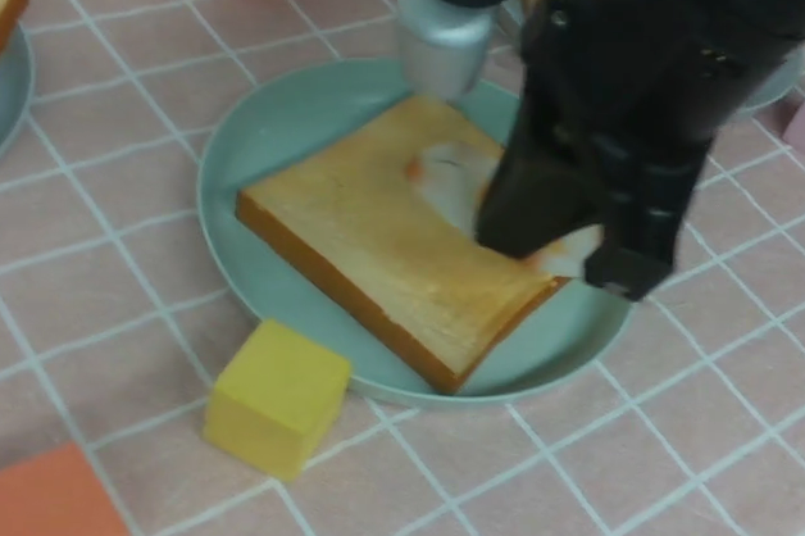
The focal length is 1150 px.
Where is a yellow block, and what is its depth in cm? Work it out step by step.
Position in the image: (282, 382)
Edge pixels: (243, 459), (308, 340)
Size in pixels = √((308 - 243)² + (459 - 340)²) = 136 px
Real size ≈ 5.0 cm
Distance from the camera = focal length × real size / size in pixels = 1150 × 5.0 / 136 = 42.3 cm
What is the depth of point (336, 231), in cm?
46.2
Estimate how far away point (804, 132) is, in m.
0.640
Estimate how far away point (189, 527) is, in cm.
40.2
